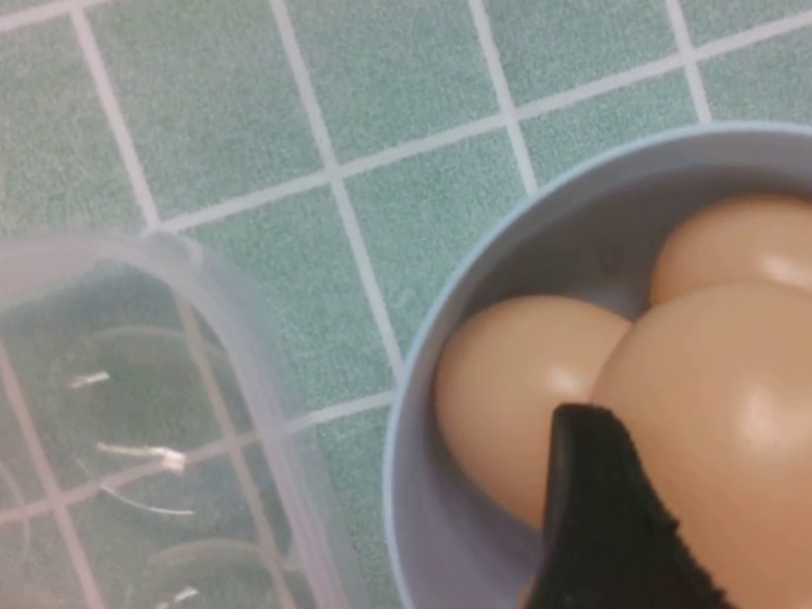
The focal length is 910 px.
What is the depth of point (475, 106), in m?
0.183
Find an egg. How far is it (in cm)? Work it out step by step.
Pixel: (531, 355)
Opposite edges: (473, 480), (554, 295)
Size in pixels = sqrt((554 - 473)^2 + (480 - 295)^2) = 202 px
Actual size: about 3.4 cm
Depth = focal length * actual size / size in pixels = 910 * 3.4 / 202 = 15.3 cm
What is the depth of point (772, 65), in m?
0.183
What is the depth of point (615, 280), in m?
0.180
